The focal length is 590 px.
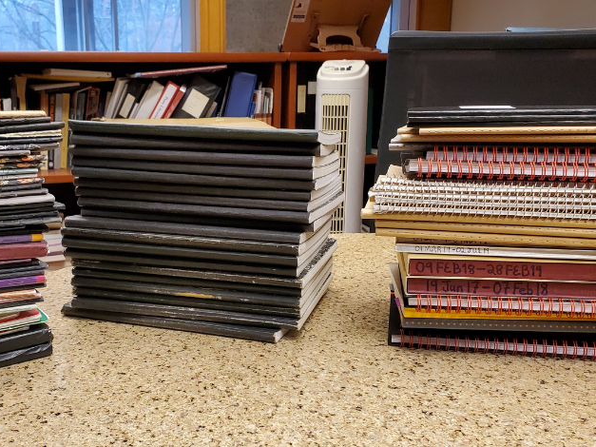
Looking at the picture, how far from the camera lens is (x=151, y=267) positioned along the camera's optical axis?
2.35ft

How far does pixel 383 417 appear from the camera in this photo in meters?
0.53

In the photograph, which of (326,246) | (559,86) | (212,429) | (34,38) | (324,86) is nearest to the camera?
(212,429)

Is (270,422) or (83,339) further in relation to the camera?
(83,339)

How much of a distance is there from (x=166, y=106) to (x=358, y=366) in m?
2.03

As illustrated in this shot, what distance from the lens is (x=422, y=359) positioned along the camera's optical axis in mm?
662

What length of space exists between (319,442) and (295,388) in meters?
0.10

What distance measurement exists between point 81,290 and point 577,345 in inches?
23.5

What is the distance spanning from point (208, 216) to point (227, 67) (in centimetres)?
205

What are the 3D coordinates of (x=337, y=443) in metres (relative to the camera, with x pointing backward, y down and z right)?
(-0.48, 0.18, 0.03)

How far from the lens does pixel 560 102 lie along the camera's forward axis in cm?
141

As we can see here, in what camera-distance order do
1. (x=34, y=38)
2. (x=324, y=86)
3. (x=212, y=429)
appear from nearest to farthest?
(x=212, y=429)
(x=324, y=86)
(x=34, y=38)

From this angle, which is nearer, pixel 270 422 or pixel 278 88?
pixel 270 422

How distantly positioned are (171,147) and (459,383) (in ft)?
1.35

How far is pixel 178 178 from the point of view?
2.27 feet

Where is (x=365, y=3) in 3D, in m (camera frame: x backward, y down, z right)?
(-2.70, -1.00, 0.31)

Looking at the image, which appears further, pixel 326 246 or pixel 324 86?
pixel 324 86

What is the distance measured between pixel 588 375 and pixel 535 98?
931mm

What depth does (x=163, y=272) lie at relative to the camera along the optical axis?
71 cm

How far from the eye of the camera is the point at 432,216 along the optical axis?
64 centimetres

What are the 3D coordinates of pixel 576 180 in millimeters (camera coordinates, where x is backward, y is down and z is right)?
(-633, -45, 289)

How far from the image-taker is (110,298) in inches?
29.2

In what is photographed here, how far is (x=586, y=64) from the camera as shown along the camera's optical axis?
1398 mm
